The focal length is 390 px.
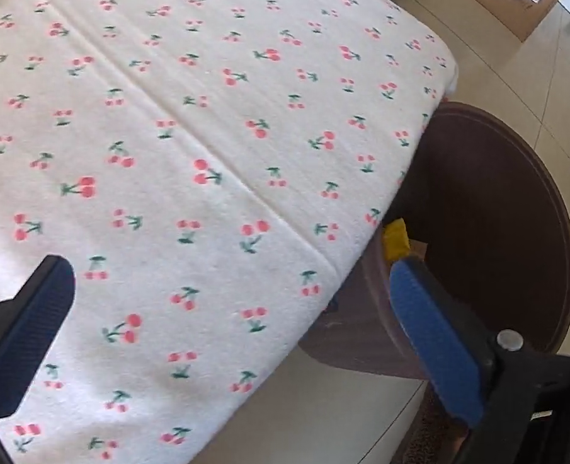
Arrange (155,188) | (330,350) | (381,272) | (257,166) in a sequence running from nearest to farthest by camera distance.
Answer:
(155,188), (257,166), (381,272), (330,350)

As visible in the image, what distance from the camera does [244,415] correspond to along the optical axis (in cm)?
45.7

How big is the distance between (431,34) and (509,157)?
0.151 meters

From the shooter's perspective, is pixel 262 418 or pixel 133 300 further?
pixel 262 418

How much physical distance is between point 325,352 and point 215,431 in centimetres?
30.6

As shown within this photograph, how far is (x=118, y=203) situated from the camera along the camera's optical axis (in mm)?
178

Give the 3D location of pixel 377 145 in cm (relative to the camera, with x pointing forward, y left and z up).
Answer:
(23.9, -6.0, 5.3)

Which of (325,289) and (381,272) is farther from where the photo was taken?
(381,272)

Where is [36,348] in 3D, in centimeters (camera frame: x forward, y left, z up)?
(7.8, 5.8, -3.2)

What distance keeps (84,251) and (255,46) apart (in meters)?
0.175

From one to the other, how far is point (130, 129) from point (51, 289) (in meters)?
0.130

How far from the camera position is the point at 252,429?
45.4 centimetres

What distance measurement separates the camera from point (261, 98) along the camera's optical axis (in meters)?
0.227

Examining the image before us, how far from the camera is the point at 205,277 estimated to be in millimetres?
179

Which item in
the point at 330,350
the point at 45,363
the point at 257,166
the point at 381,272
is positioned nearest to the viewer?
the point at 45,363

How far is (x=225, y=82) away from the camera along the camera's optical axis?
0.224 m

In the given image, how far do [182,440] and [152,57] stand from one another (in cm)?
21.8

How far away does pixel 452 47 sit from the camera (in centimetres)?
83.1

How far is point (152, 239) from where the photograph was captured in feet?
0.580

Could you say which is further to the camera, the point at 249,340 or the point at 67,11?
the point at 67,11

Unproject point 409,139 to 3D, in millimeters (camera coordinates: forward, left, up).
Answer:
(249, -85, 59)

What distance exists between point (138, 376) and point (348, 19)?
295 millimetres

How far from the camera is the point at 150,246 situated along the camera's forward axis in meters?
0.175
